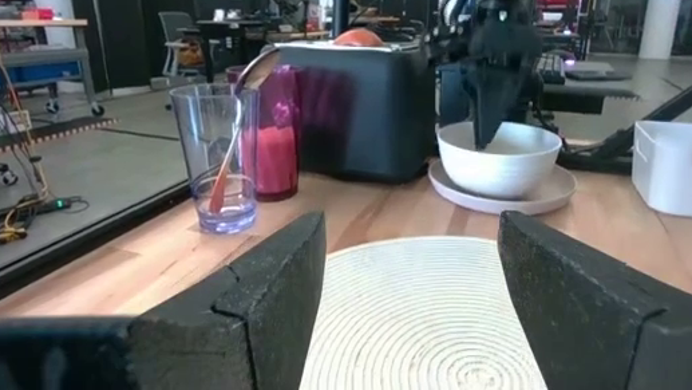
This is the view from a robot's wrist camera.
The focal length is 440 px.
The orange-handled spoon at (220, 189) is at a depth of 17.7 in.
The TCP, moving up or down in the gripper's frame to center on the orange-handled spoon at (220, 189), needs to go 5.3 in down.
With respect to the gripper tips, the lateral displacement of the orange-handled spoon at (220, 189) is 6.8 in left.
